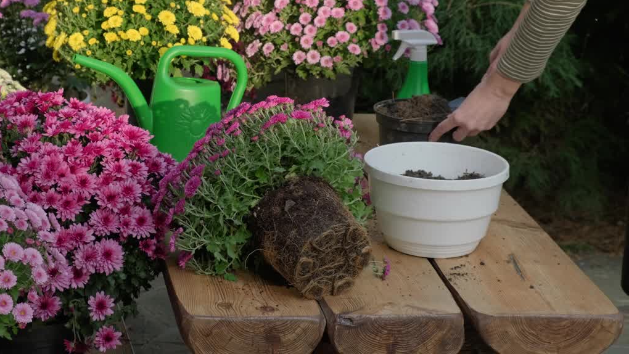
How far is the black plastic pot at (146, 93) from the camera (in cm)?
246.5
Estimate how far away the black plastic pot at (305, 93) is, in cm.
258.2
